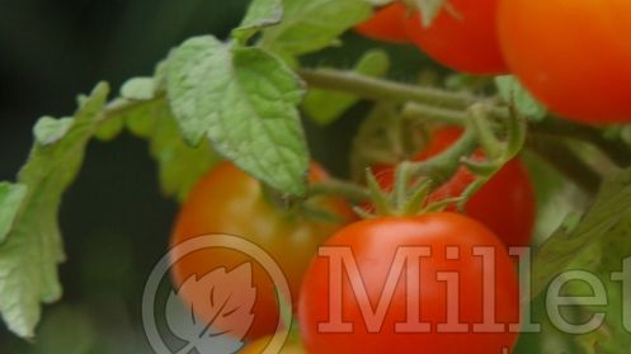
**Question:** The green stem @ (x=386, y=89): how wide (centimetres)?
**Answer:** The width of the green stem @ (x=386, y=89) is 0.3 cm.

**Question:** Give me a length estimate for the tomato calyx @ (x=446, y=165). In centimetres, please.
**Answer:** The longest measurement of the tomato calyx @ (x=446, y=165) is around 2.5 cm.

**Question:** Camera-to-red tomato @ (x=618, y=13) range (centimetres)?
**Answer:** Looking through the camera, the red tomato @ (x=618, y=13) is about 22.7 cm away.

